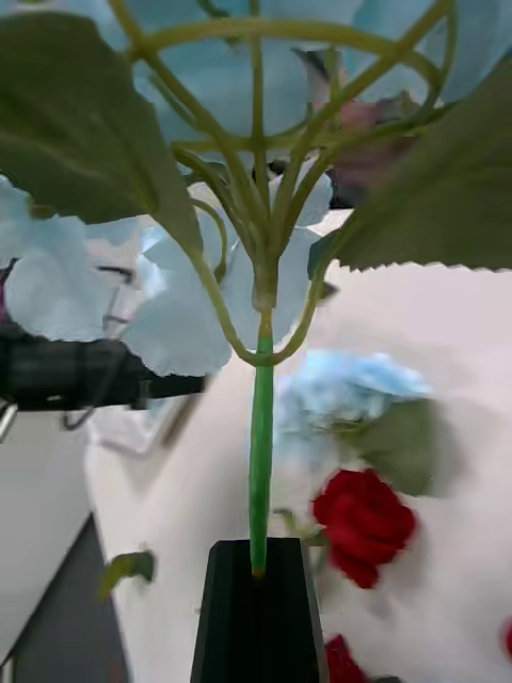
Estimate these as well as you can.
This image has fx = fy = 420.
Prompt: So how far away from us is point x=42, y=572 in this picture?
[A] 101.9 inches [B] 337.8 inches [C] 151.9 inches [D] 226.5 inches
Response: [A] 101.9 inches

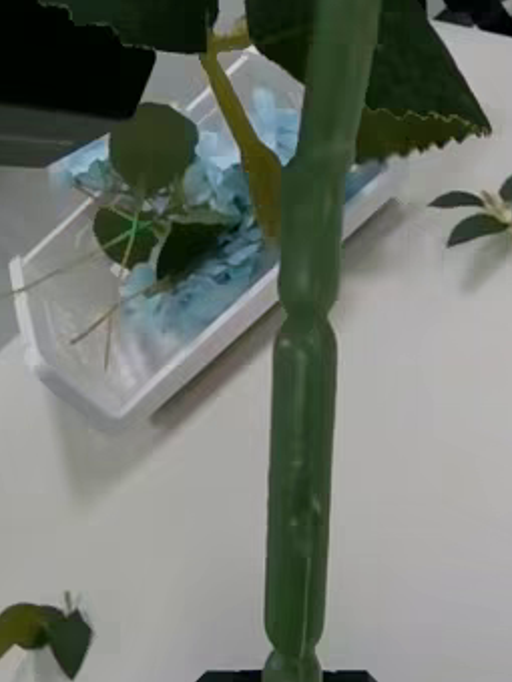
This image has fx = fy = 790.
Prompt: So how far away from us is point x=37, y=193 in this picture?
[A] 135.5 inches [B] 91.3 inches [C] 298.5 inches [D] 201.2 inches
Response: [B] 91.3 inches

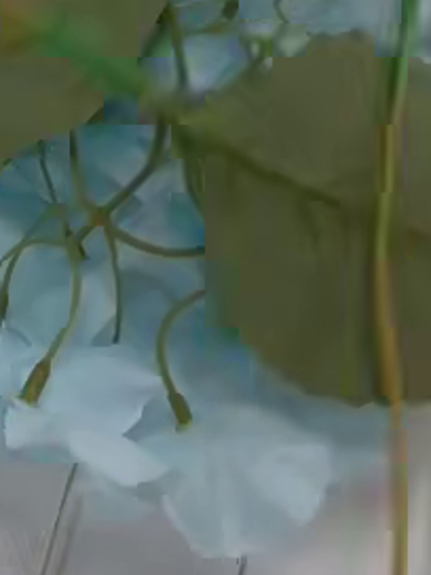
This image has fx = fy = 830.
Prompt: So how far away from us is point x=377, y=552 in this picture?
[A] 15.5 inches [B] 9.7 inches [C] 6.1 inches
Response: [B] 9.7 inches

